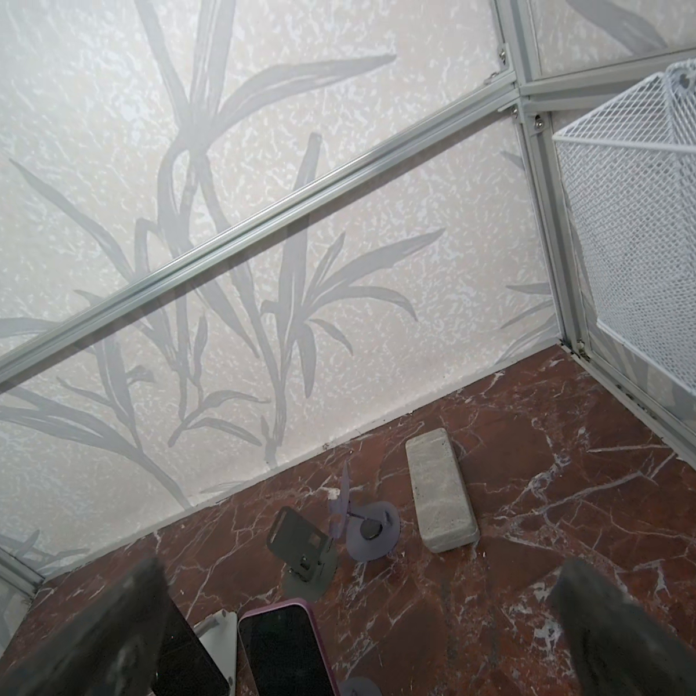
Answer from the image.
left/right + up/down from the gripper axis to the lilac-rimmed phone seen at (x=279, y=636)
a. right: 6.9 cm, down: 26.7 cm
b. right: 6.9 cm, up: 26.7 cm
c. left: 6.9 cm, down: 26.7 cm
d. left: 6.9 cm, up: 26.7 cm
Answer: c.
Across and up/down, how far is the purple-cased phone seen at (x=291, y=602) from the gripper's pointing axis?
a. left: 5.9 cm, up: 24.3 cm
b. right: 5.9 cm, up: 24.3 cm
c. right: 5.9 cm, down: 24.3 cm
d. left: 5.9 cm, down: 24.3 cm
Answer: d.
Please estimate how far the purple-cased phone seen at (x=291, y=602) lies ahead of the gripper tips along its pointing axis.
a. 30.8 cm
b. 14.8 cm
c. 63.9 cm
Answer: b.
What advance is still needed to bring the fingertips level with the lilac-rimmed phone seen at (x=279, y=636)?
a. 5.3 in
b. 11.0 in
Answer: a.
